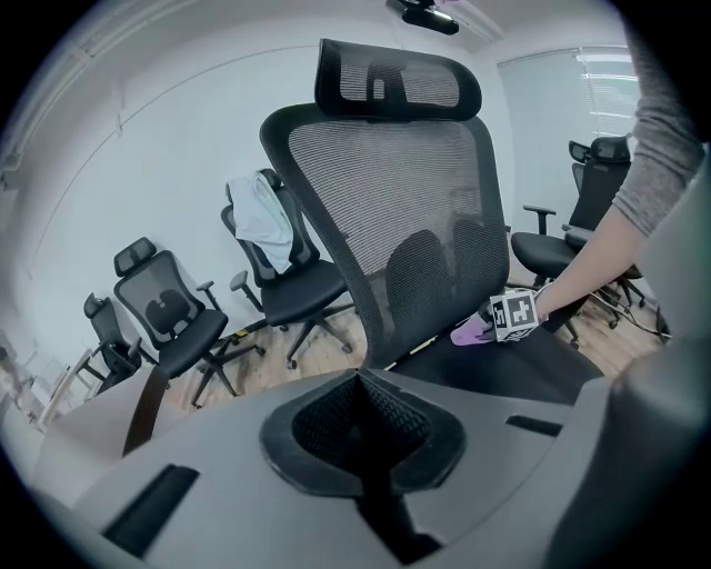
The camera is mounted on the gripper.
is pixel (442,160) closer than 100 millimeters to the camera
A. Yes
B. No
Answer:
B. No
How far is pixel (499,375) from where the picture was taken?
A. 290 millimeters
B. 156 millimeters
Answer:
A. 290 millimeters
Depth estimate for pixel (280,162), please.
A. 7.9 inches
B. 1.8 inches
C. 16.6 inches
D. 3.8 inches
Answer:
A. 7.9 inches
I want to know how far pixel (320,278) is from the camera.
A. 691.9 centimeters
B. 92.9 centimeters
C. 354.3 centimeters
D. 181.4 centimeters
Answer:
B. 92.9 centimeters
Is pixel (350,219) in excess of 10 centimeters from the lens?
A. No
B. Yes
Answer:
B. Yes
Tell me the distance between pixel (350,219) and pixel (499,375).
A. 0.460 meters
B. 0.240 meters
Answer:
A. 0.460 meters
